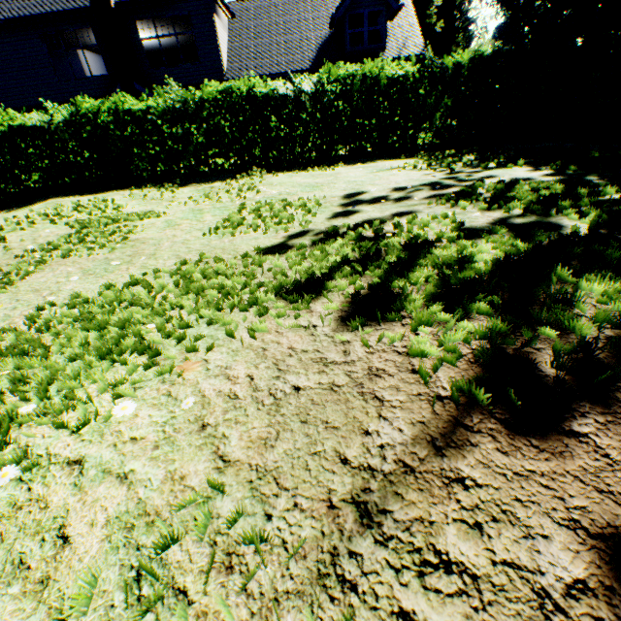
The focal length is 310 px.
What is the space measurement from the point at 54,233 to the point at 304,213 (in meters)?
4.40

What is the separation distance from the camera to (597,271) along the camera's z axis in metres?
1.97

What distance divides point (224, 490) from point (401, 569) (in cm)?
63

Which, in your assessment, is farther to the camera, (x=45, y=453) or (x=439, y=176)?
(x=439, y=176)

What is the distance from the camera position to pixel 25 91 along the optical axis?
1694cm

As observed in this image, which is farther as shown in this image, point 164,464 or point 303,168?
point 303,168

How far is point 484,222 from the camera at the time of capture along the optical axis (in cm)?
310

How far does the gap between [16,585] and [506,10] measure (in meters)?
73.4

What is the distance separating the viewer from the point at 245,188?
22.9 ft

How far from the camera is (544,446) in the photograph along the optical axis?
3.84 ft

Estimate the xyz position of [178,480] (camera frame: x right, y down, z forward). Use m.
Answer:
(-0.51, 0.66, 1.20)

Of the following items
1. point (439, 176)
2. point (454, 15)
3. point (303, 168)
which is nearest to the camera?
point (439, 176)

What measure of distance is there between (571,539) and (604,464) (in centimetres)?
35

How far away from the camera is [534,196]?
345 cm

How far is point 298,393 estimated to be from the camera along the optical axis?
1.53 meters

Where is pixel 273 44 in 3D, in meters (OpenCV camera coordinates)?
(-2.07, -14.73, 17.17)

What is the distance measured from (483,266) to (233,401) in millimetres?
1932

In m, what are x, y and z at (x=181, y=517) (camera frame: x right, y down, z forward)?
(-0.44, 0.72, 1.07)

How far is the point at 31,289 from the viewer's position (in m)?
3.34

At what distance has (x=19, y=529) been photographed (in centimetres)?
112

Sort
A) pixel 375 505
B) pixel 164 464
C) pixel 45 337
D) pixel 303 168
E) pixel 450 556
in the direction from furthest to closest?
1. pixel 303 168
2. pixel 45 337
3. pixel 164 464
4. pixel 375 505
5. pixel 450 556

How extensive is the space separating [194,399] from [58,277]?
10.5 feet

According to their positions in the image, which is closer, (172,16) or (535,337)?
(535,337)
